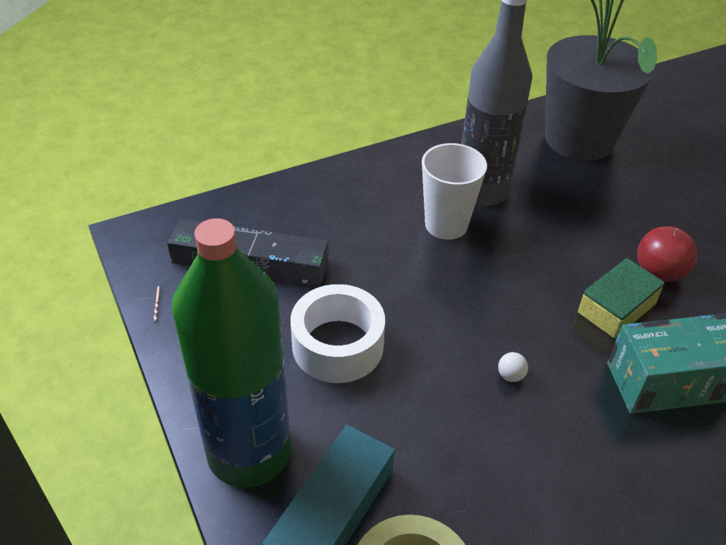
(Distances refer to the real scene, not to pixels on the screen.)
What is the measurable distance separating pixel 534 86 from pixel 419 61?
45.0cm

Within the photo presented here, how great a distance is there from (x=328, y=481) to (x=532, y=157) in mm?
622

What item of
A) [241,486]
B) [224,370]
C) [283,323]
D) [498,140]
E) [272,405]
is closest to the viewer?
[224,370]

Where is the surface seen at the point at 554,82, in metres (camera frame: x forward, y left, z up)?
(1.109, -0.265, 0.262)

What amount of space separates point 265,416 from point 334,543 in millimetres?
130

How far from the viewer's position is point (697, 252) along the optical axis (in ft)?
3.445

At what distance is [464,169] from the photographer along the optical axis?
3.426 ft

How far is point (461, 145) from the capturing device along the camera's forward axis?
1.027 m

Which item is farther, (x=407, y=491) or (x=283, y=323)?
(x=283, y=323)

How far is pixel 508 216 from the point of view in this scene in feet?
3.578

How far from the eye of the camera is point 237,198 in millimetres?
1106

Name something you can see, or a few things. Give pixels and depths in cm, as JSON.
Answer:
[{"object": "box", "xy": [263, 251], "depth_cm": 98.3}, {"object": "cup", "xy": [448, 196], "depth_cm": 99.3}]

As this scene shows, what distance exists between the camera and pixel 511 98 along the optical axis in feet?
3.214

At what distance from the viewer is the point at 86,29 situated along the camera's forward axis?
10.467 ft

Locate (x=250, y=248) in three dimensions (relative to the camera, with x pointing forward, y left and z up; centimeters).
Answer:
(98.7, 13.8, 3.0)

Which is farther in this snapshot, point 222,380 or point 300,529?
point 300,529

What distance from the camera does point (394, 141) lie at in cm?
120.1

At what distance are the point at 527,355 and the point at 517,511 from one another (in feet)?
0.649
